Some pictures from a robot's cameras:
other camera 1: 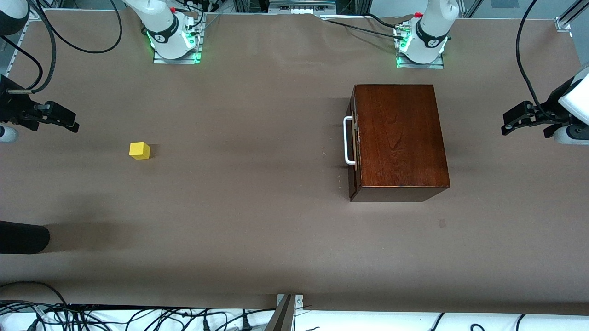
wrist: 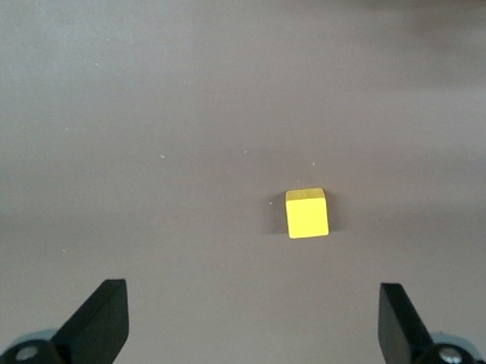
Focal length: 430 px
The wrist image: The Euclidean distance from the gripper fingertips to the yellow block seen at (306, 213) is 36.8 cm.
